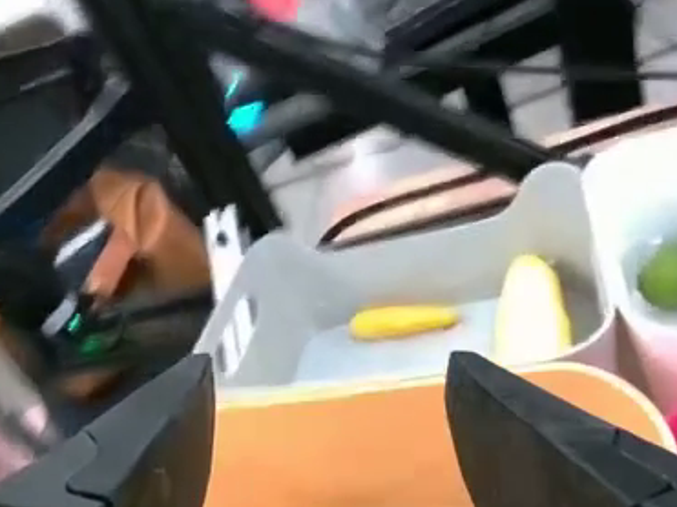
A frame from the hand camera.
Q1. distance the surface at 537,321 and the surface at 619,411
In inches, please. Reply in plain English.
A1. Approximately 3.9 inches.

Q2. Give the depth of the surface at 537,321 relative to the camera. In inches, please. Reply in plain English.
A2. Close to 11.5 inches.

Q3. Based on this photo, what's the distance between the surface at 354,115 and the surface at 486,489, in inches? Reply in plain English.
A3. Just about 10.5 inches.

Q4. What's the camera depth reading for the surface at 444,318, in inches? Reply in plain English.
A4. The depth is 14.3 inches.

